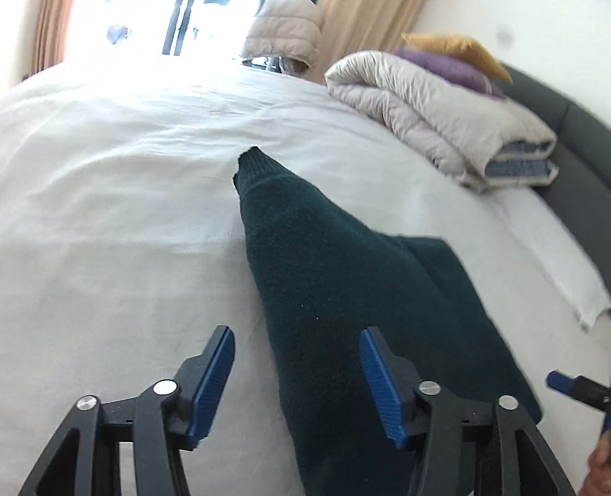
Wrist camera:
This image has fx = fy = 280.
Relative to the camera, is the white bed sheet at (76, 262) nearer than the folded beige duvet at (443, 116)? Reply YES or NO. YES.
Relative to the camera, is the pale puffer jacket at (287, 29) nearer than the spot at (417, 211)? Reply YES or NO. NO.
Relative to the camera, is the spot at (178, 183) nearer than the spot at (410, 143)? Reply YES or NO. YES.
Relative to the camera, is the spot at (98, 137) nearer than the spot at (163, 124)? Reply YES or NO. YES.
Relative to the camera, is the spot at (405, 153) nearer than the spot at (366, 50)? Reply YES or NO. YES.
